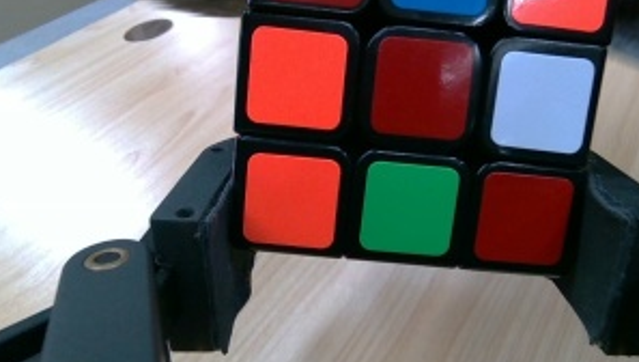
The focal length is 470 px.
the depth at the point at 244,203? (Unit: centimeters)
About 8.6 centimeters
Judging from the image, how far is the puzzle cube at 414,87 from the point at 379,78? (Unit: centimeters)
About 0.6 centimeters
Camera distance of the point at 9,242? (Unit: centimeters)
About 27.1 centimeters
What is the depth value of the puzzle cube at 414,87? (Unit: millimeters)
About 81 millimeters
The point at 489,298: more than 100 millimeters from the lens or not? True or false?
True
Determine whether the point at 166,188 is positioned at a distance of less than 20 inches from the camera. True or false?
True
